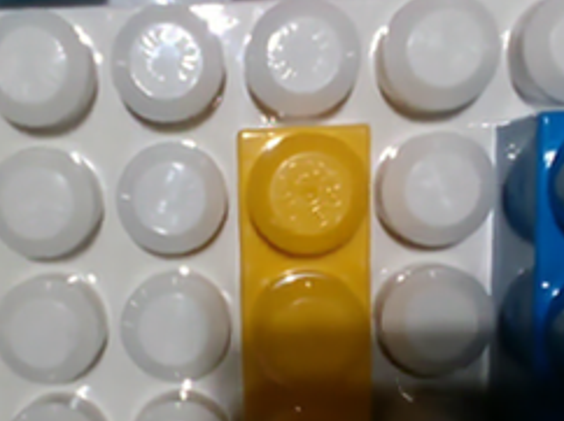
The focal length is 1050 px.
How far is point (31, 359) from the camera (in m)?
0.262
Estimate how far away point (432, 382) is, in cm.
26.6
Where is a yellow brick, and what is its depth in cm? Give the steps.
Location: (304, 166)
Edges: (244, 369), (370, 367)
Size in pixels = √((370 − 244)² + (369 − 367)²) = 126 px
Physical size ≈ 3.0 cm
Depth = focal length × physical size / size in pixels = 1050 × 3.0 / 126 = 25.0 cm
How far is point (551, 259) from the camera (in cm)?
23.0
